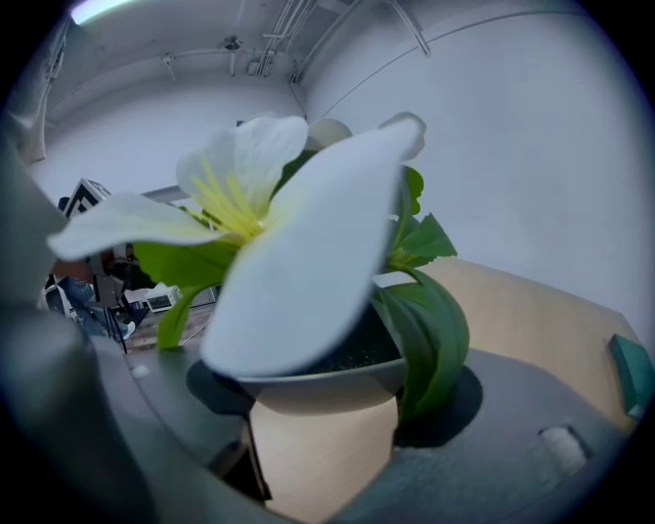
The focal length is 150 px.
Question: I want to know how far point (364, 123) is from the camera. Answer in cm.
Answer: 97.1 centimeters

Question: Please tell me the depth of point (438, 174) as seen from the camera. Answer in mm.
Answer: 673 millimeters

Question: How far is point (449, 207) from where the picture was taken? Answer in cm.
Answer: 67.1 centimeters

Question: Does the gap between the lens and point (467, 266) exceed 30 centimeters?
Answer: Yep

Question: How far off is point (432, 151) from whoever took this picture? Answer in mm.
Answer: 656 millimeters

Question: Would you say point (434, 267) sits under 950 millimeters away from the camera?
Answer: Yep

